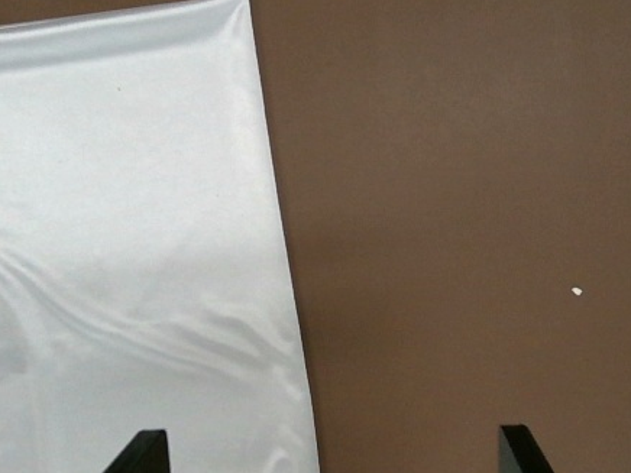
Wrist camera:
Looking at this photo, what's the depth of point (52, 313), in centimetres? 64 centimetres
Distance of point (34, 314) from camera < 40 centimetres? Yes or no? no
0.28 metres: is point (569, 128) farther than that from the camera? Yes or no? yes
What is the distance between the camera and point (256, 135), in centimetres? 59 centimetres
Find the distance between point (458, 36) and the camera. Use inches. 22 inches
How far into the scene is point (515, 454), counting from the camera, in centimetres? 13 centimetres
